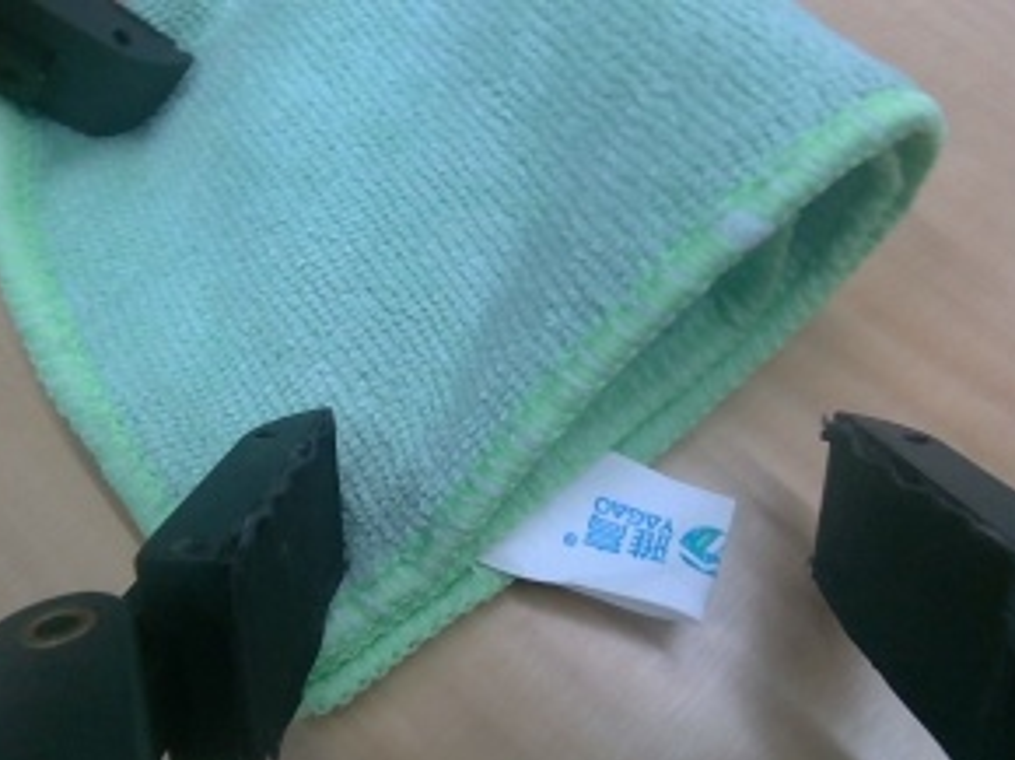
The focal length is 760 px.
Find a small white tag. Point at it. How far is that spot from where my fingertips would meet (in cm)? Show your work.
Where the fingertips would meet: pixel (577, 464), depth ≈ 11.2 cm
Small white tag: pixel (624, 537), depth ≈ 11.4 cm
Forward = object depth − fingertip depth = 11.4 − 11.2 = 0.2 cm
Right of the fingertips ≈ 0.7 cm
Down from the fingertips ≈ 1.1 cm
Total distance = √(forward² + right² + down²) = √(0.2² + 0.7² + 1.1²) = 1.3 cm
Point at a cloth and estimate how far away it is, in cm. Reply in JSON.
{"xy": [474, 218], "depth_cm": 11.1}
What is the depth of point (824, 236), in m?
0.11
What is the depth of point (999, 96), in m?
0.15
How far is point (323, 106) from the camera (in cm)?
12.4
